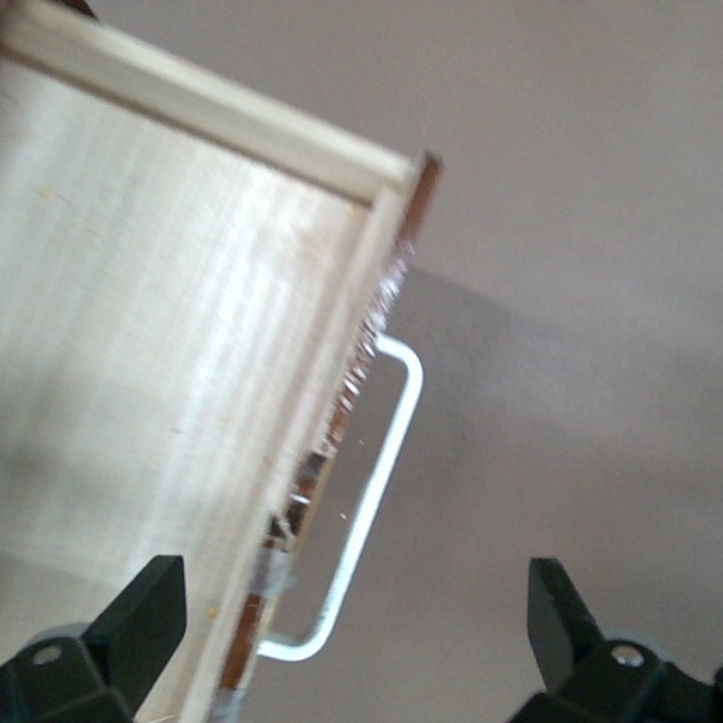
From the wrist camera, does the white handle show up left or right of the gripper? Left.
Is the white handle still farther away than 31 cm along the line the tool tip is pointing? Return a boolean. False
